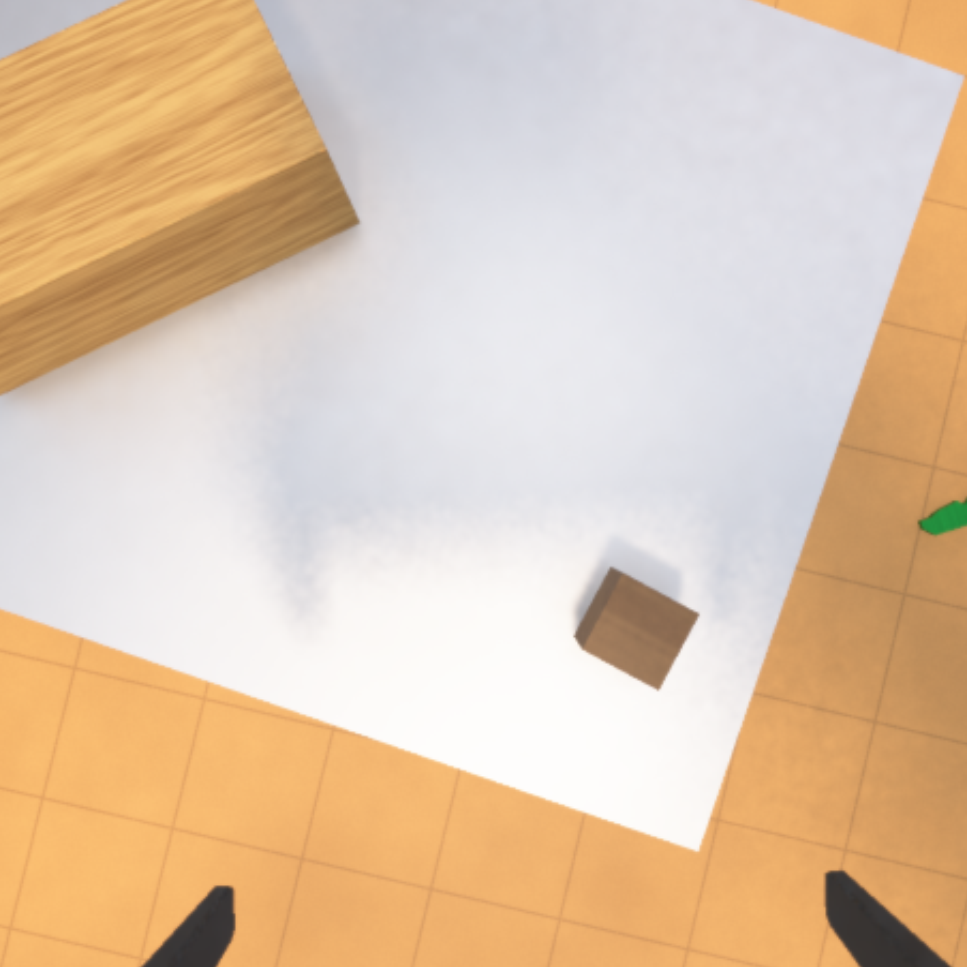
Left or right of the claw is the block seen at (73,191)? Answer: Left.
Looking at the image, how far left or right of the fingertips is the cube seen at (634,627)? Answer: 3.0 cm right.
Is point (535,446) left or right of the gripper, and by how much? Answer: 0.5 cm right.
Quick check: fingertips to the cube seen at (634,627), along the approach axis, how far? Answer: 7.6 cm.
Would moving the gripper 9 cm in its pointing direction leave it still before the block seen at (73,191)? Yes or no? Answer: No.
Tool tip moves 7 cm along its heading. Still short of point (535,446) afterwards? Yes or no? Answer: Yes.
